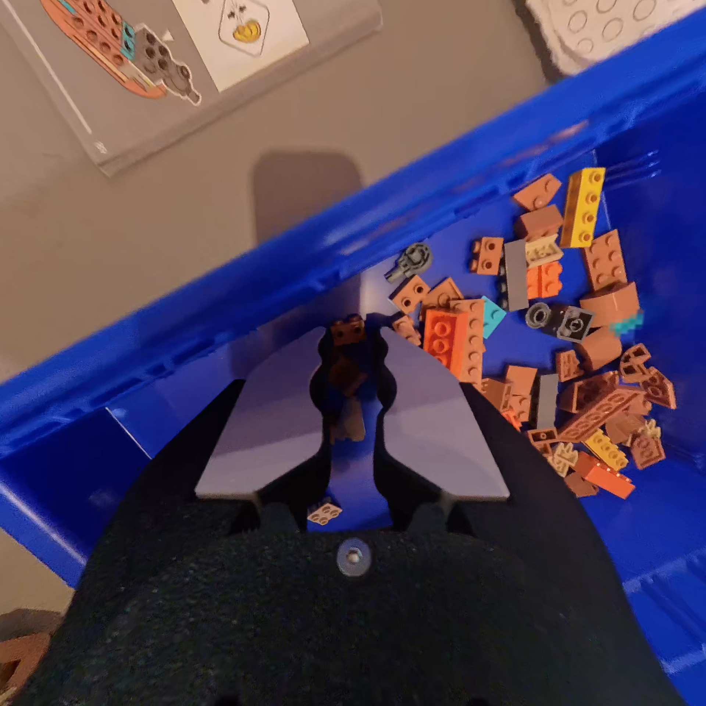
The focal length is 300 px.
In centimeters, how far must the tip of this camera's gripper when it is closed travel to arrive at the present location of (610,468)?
16.7

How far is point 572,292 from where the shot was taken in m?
0.152

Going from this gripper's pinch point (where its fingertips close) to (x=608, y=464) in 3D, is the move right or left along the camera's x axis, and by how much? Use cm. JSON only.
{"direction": "right", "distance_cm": 14.8}

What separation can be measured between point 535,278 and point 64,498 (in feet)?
0.738

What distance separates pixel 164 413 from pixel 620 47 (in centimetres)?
24.7

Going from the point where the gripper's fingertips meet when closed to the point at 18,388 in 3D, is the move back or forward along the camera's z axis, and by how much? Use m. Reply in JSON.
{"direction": "back", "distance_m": 0.099}

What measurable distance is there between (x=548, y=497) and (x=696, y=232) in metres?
0.130

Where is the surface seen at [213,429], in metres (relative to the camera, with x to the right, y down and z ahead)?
(-0.036, 0.020, 0.077)

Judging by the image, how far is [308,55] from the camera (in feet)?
0.383

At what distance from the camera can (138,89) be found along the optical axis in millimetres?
115

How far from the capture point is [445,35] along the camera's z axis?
0.119 metres

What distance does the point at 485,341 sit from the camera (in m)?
0.155

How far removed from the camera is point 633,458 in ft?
0.575

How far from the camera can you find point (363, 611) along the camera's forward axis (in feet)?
0.144

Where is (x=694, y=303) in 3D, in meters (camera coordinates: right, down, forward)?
(0.146, -0.021, 0.127)

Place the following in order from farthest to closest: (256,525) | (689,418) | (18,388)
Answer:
(689,418), (256,525), (18,388)

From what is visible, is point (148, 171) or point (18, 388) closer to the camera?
point (18, 388)

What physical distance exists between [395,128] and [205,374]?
0.143 m

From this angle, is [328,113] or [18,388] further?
[328,113]

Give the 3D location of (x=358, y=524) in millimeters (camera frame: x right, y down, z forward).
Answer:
(4, 106, 183)

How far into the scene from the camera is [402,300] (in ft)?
0.446

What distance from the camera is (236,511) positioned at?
6.0 cm

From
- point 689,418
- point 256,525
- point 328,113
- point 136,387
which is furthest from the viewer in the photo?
point 689,418

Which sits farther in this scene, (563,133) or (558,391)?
(558,391)

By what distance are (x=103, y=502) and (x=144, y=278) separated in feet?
0.330

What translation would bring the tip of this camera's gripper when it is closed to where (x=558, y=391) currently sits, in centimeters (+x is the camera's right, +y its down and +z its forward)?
(11.6, 3.1, 2.2)

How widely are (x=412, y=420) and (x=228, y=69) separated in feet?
0.487
